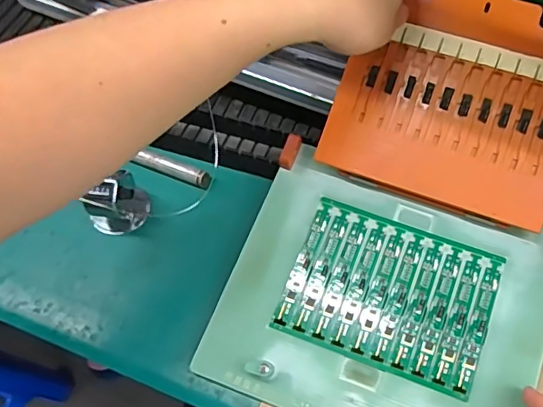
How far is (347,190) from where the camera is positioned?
0.456 meters

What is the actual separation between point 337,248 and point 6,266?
0.953ft

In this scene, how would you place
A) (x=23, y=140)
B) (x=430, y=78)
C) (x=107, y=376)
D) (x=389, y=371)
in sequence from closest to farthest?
(x=23, y=140) < (x=389, y=371) < (x=430, y=78) < (x=107, y=376)

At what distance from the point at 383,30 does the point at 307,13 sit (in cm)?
7.2

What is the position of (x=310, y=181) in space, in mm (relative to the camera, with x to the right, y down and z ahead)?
(37, -20, 466)

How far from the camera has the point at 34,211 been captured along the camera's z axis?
31.7 cm

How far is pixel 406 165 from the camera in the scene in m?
0.436

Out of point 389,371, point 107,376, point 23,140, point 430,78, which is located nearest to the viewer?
point 23,140

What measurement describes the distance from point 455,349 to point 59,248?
35.6 cm

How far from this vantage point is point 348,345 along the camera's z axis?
40.9 cm

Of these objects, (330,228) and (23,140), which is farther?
(330,228)

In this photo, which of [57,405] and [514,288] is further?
[57,405]

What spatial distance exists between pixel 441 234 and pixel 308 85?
185 mm

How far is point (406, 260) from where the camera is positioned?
16.80 inches

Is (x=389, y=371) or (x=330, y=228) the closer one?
(x=389, y=371)

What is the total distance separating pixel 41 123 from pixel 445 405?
0.329 metres

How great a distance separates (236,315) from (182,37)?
0.225 meters

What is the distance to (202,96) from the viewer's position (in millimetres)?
341

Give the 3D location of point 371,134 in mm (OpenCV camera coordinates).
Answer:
(87, -59, 442)

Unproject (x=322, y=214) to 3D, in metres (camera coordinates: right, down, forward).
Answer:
(0.046, 0.010, 0.453)

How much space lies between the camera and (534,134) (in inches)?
16.10

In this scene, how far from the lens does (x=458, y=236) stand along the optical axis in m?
0.428

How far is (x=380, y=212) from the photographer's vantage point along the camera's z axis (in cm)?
44.8
